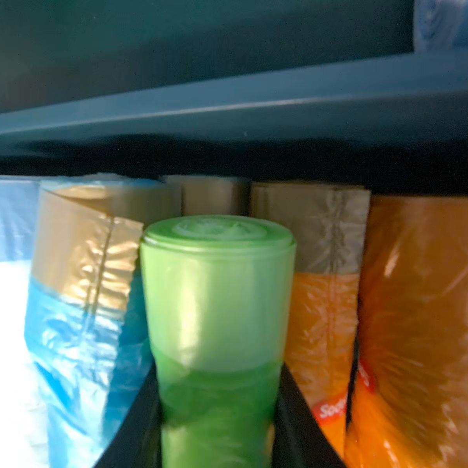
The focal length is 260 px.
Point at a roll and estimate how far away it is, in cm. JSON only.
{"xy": [216, 292], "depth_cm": 6.4}
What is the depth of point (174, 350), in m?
0.069
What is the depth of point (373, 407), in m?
0.093
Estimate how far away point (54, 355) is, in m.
0.076
